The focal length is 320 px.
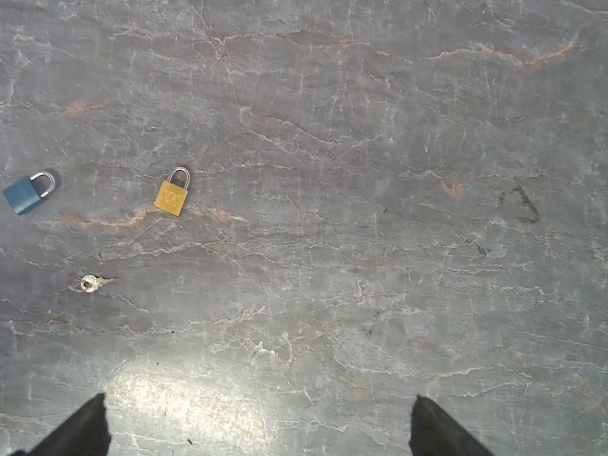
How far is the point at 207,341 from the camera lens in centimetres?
29.1

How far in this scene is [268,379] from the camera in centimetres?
30.1

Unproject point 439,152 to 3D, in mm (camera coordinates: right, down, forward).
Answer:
(136, -73, 358)

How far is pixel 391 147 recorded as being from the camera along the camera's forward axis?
0.346 m

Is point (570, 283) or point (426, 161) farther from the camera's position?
point (570, 283)

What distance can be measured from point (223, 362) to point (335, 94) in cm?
27.2

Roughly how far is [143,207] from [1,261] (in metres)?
0.135

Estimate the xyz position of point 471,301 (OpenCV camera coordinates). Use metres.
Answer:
(0.166, 0.071, 0.353)

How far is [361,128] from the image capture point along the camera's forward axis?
1.117 feet

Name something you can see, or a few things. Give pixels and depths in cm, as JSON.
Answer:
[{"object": "brass padlock", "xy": [172, 197], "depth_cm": 28.4}, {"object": "blue padlock", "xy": [25, 195], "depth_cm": 25.5}]

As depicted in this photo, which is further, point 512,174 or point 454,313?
point 512,174

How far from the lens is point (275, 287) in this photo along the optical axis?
30.9 centimetres

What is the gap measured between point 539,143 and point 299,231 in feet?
0.906

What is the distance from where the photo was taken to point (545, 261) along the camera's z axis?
0.376m

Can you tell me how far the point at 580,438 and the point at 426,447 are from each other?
1.330 feet

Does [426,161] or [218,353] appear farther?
[426,161]

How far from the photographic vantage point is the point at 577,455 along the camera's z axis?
1.205 feet

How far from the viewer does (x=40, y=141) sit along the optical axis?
269mm
